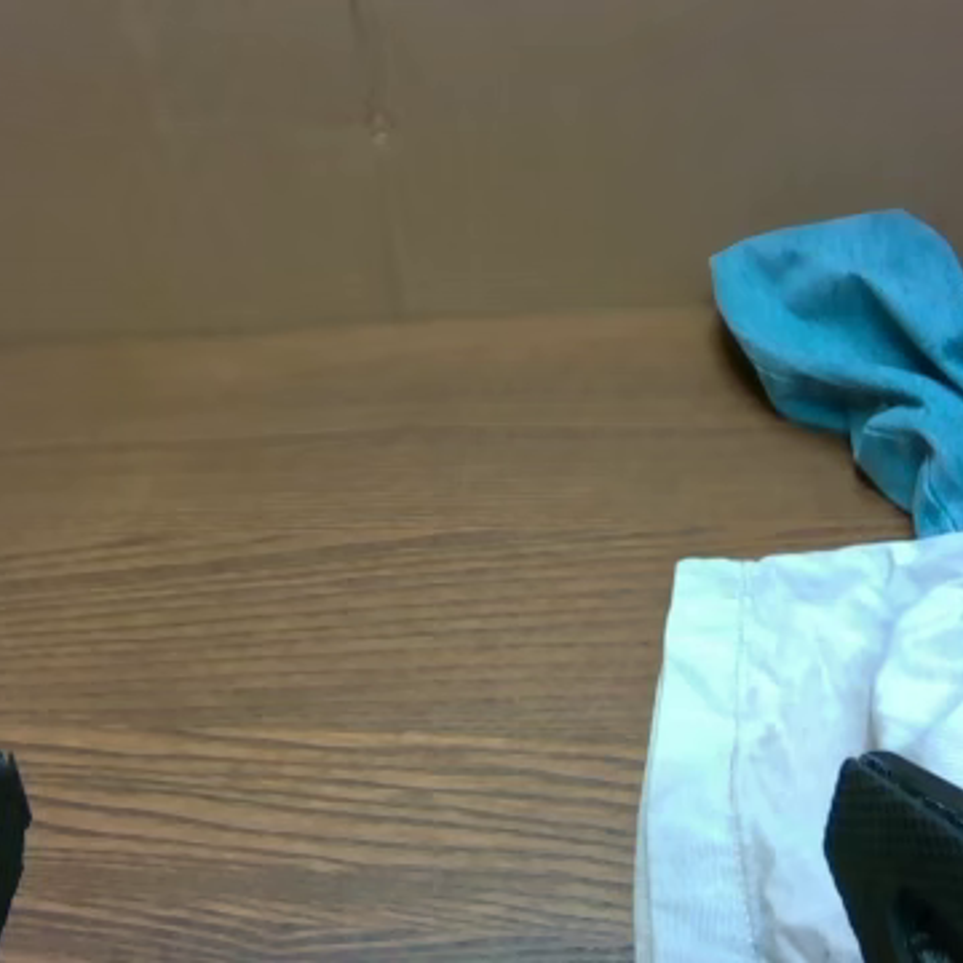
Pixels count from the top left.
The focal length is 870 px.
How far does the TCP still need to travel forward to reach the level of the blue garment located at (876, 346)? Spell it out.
Three hundred fifty-three millimetres.

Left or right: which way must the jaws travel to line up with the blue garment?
Right.

